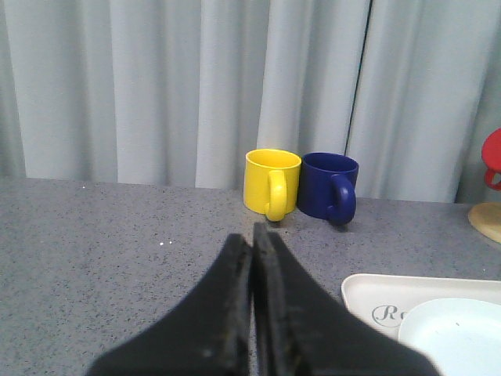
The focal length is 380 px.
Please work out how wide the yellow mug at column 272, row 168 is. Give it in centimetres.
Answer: Somewhere near 8.5cm.
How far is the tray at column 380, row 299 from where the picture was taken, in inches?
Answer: Somewhere near 16.9in.
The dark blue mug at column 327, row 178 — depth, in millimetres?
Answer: That's 572mm.
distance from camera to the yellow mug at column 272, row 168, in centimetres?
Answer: The yellow mug at column 272, row 168 sits about 57.2cm away.
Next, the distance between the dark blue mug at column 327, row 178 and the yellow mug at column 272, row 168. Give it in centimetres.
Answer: 8.4cm or so.
